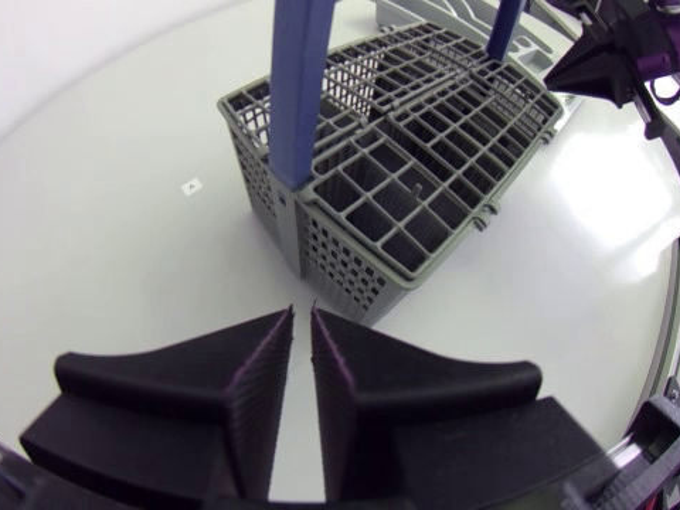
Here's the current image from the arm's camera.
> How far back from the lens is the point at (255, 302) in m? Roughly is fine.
From the viewpoint of this photo, the point at (255, 302) is 0.24 m away.
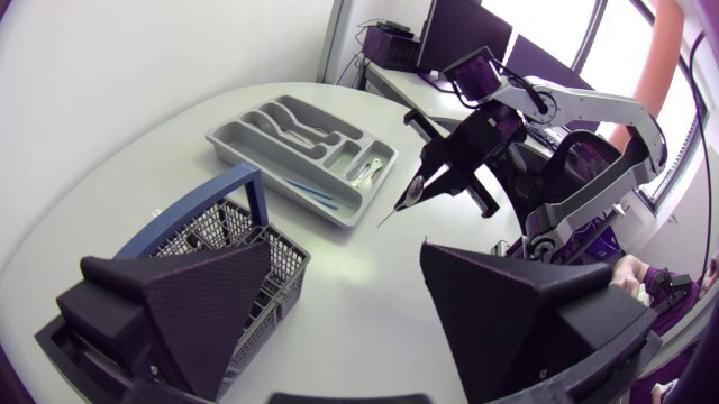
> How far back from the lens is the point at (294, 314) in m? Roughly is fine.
From the viewpoint of this photo, the point at (294, 314) is 0.32 m away.
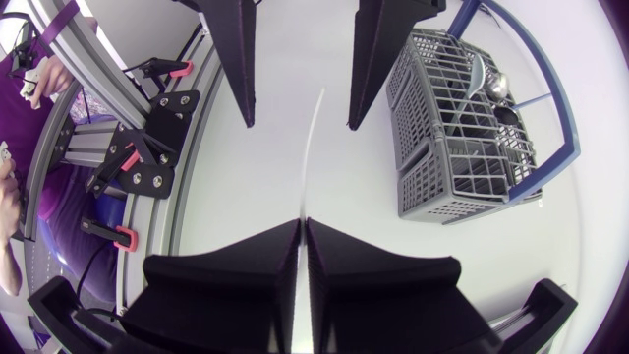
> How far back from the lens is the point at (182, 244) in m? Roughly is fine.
From the viewpoint of this photo, the point at (182, 244) is 0.24 m away.
